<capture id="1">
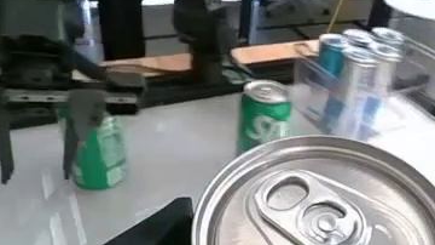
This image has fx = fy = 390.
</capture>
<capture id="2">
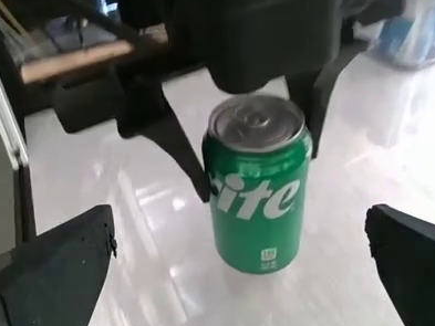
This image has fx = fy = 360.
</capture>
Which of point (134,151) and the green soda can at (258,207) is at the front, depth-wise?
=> The green soda can at (258,207).
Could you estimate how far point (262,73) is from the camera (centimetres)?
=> 12.1 centimeters.
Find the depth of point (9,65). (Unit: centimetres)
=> 46.2 centimeters.
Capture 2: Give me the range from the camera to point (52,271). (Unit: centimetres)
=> 7.2 centimeters.
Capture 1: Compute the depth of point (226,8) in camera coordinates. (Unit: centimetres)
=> 63.9 centimeters.
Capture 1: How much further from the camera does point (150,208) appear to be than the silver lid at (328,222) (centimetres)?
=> 39.8 centimeters.
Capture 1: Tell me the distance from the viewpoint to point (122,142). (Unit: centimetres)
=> 48.9 centimeters.
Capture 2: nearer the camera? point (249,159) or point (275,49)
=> Point (275,49).
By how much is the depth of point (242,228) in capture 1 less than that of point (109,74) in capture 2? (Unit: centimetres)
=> 7.5 centimeters.
